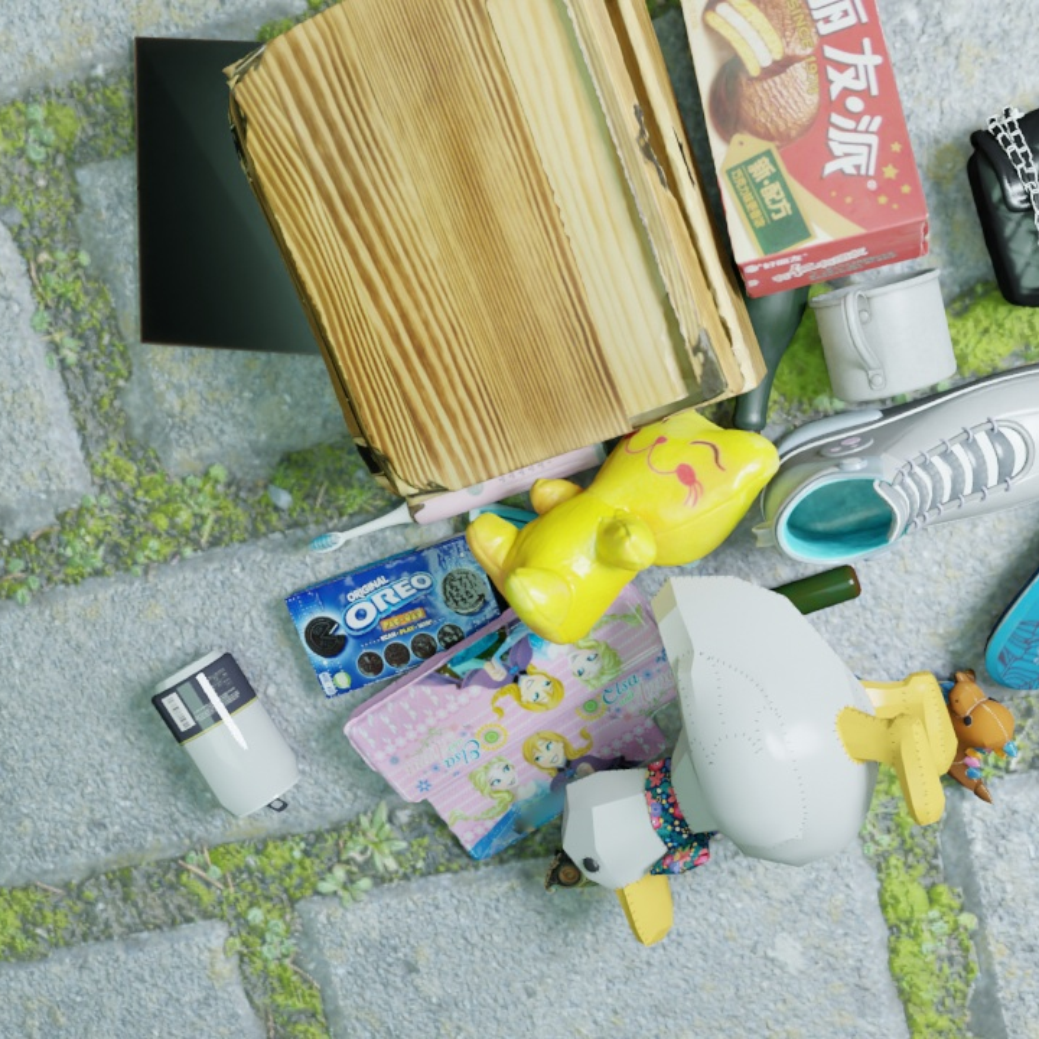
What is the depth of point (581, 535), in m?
0.930
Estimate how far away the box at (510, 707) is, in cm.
94.5
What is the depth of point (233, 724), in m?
0.942
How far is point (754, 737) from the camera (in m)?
0.779
